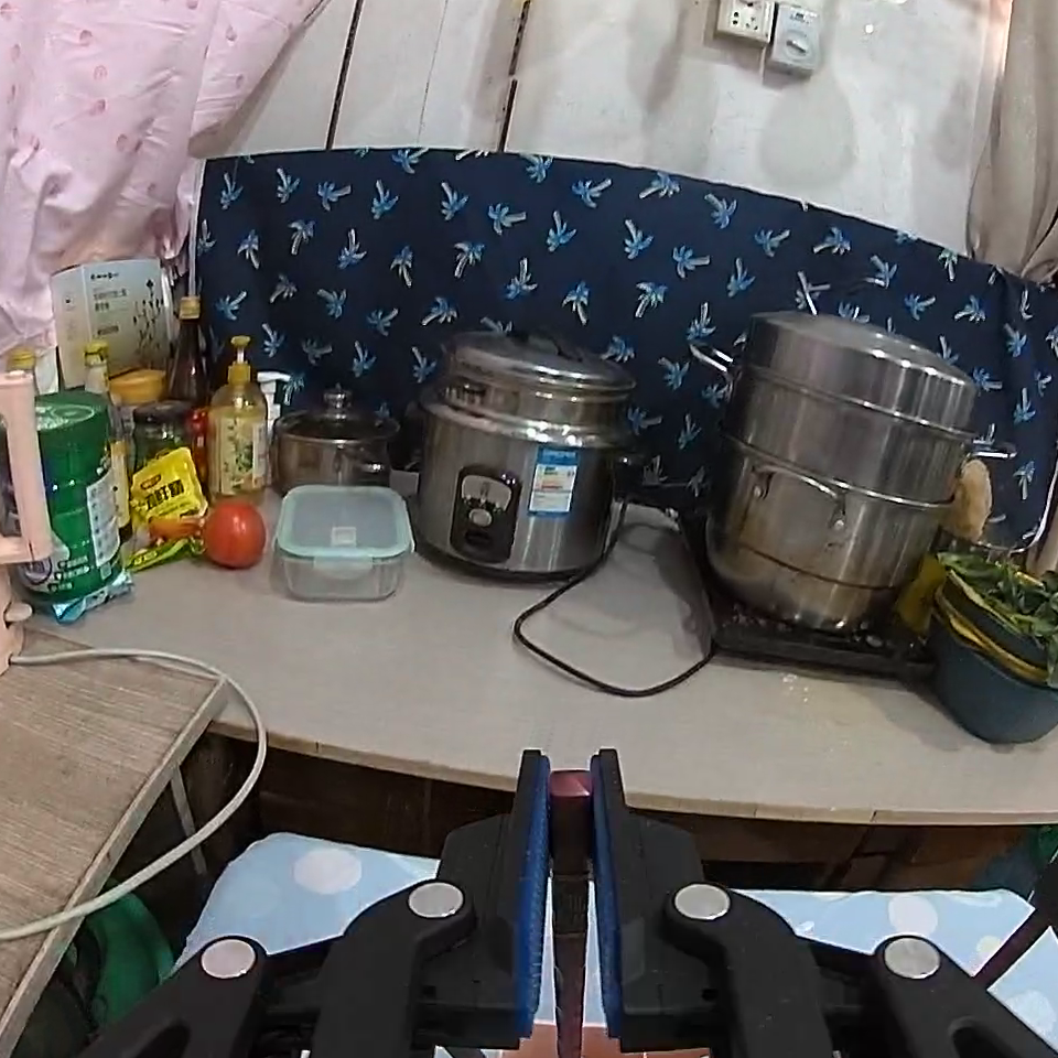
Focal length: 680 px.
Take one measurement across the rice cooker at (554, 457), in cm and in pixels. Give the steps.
Real size ≈ 24.1 cm
Endpoints: (425, 450), (632, 462)
Size in pixels = √((632 − 425)² + (462 − 450)²) = 207 px
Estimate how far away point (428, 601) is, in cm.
72.6
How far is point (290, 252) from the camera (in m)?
0.88
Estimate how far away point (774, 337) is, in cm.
65.4
